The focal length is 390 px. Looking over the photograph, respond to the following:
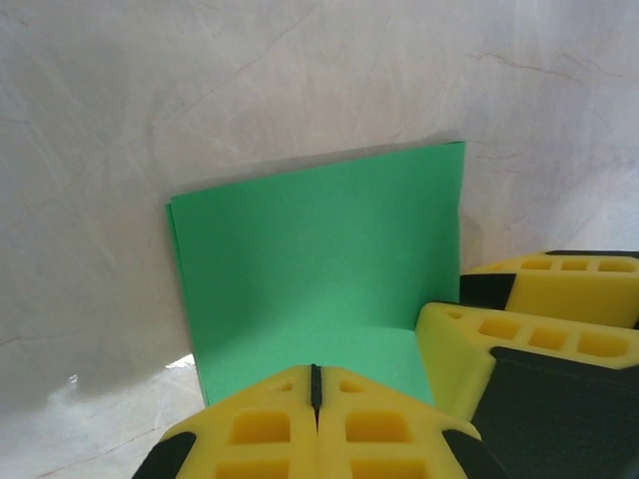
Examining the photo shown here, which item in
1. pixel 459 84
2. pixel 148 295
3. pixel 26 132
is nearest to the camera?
pixel 26 132

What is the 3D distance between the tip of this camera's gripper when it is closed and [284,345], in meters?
0.023

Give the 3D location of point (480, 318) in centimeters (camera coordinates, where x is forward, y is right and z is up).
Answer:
(11.6, 5.0, -2.3)

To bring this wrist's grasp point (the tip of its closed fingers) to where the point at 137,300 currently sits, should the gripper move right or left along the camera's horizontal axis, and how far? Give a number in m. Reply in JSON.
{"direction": "left", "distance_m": 0.040}

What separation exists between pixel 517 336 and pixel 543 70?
0.332 ft

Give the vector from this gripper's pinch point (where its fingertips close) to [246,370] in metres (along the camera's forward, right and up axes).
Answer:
(0.016, -0.020, -0.001)

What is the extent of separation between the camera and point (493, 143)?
13.9 centimetres

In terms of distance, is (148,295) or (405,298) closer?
(148,295)

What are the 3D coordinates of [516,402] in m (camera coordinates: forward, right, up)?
(0.095, 0.050, -0.040)

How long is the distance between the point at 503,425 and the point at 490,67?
108mm

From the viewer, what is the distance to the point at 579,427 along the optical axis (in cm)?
8.7

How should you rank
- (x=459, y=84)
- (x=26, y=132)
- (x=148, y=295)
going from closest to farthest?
(x=26, y=132) < (x=148, y=295) < (x=459, y=84)

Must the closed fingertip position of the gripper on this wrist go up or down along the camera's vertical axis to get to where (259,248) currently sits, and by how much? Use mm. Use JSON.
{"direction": "up", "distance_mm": 33}

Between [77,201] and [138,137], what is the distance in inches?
0.67

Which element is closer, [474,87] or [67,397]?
[67,397]

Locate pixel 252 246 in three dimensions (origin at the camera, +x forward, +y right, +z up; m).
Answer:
(0.098, -0.015, -0.002)

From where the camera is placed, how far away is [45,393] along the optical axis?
0.269 ft

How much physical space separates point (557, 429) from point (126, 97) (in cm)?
11.8

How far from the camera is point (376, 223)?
11.7cm

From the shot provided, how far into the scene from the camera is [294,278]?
108mm

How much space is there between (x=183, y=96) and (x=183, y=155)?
1.2 cm

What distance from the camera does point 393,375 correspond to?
14.5cm

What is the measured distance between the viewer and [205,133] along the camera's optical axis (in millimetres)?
84

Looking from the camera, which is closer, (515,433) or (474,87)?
(515,433)

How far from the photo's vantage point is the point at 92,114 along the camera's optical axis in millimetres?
72

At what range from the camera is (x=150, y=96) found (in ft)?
0.250
